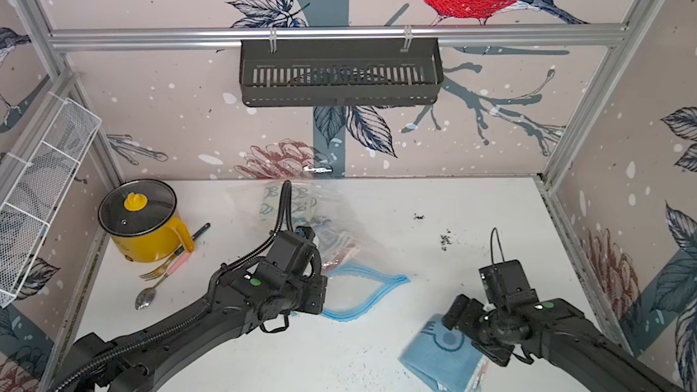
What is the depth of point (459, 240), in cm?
110.9
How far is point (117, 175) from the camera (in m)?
1.239
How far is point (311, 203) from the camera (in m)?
1.141
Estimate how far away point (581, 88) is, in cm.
106.3
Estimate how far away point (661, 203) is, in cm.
83.5
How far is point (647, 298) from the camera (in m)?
0.894
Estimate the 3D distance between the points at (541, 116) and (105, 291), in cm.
111.8
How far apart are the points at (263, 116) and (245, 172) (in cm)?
19.4
